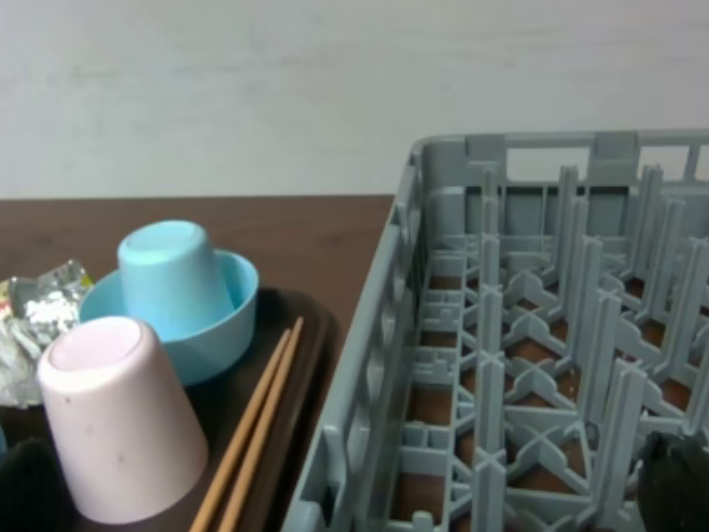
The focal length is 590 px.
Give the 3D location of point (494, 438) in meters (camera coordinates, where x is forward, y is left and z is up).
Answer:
(0.259, -0.062, -0.076)

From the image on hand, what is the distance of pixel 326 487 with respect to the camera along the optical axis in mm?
192

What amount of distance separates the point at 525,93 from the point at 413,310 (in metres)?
0.290

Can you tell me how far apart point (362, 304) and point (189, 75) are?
0.429 m

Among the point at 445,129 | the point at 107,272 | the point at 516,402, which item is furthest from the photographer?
the point at 445,129

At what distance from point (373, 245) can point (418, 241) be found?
11.7 centimetres

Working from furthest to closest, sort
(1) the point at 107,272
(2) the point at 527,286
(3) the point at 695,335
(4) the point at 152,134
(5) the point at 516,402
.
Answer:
(4) the point at 152,134
(1) the point at 107,272
(2) the point at 527,286
(3) the point at 695,335
(5) the point at 516,402

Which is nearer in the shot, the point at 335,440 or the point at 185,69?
the point at 335,440

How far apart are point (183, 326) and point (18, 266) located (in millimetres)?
281

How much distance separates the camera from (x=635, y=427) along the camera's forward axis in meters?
0.238

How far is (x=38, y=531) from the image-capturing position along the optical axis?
3.51 inches

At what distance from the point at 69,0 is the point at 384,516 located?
1.889ft

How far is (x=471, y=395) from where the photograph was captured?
13.07 inches

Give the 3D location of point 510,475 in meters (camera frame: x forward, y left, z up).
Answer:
(0.280, -0.074, -0.100)

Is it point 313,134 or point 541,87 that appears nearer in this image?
point 541,87

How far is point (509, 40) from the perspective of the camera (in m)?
0.534

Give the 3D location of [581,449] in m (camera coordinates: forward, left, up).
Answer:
(0.292, -0.112, -0.091)

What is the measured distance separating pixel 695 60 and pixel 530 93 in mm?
138

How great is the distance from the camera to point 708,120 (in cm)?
53.9

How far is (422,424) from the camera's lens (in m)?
0.309

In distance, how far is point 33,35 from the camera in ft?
1.967

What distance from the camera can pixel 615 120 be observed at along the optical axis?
1.809ft

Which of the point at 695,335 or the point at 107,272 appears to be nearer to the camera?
the point at 695,335
